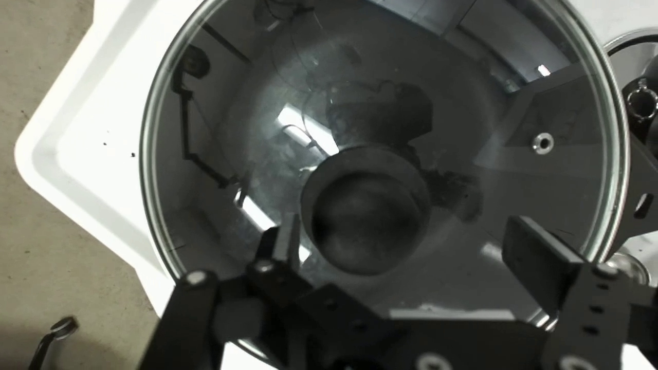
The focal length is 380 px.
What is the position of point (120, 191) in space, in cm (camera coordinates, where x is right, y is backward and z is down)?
(-18.8, -34.1, 0.5)

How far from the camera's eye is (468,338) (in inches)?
3.53

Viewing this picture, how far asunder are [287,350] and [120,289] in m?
1.548

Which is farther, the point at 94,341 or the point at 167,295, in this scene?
the point at 94,341

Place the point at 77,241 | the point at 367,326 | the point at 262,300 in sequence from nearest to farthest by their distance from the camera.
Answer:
1. the point at 367,326
2. the point at 262,300
3. the point at 77,241

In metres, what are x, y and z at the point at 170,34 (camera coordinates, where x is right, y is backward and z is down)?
(-0.126, -0.300, -0.121)

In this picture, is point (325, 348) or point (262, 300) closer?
point (325, 348)

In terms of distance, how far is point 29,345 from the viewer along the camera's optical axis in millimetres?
1484

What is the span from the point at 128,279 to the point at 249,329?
1496 millimetres

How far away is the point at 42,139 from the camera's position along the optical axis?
1.033ft

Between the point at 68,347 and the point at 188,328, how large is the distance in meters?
1.818

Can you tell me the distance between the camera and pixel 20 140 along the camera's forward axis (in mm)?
314

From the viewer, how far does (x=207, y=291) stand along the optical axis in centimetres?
10.2

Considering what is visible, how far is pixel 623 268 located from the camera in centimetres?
30.5

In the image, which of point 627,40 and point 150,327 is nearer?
point 627,40

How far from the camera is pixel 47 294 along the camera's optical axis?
1431mm

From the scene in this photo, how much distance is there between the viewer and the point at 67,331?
144.3 centimetres

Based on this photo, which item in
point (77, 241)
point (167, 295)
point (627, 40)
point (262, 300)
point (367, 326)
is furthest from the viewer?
point (77, 241)

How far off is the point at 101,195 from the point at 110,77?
0.106 metres

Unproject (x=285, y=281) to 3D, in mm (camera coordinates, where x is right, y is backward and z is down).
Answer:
(-13, -109, 28)

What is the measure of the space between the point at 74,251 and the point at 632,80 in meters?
1.616

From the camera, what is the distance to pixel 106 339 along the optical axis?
147.4 centimetres

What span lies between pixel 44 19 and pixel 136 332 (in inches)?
44.01
